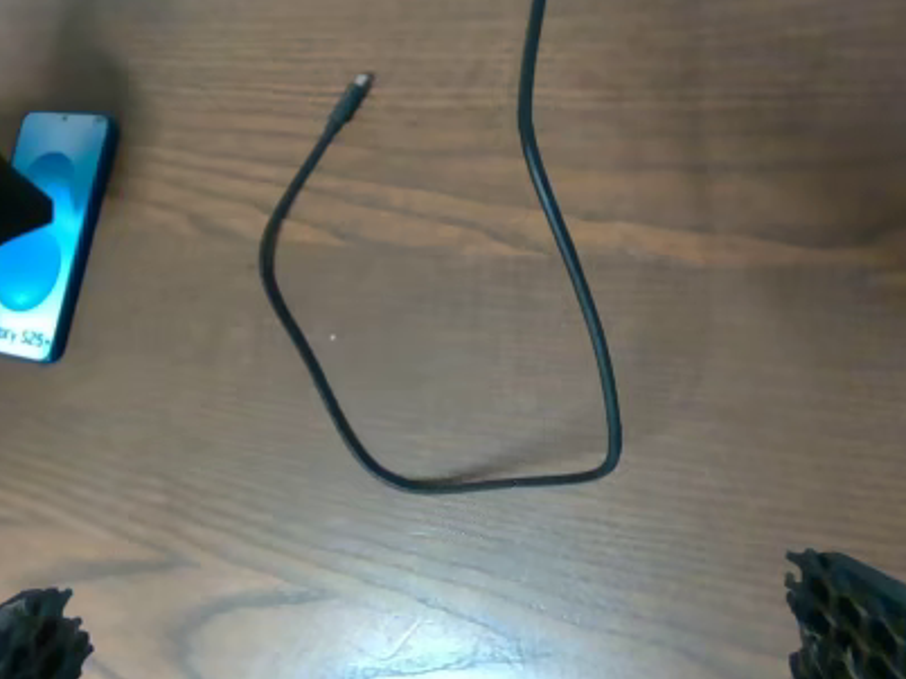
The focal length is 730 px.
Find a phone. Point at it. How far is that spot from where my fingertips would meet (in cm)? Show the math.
Where the fingertips would meet: pixel (408, 637), depth ≈ 9.5 cm
Phone: pixel (23, 305), depth ≈ 43.9 cm
Ahead = object depth - fingertip depth = 43.9 - 9.5 = 34.4 cm
Right of the fingertips ≈ -23.3 cm
Down from the fingertips ≈ -7.3 cm
Distance = √(ahead² + right² + down²) = √(34.4² + (-23.3)² + (-7.3)²) = 42.2 cm
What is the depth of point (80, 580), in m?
0.410
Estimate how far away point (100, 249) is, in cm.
44.0
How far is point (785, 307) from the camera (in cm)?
31.7
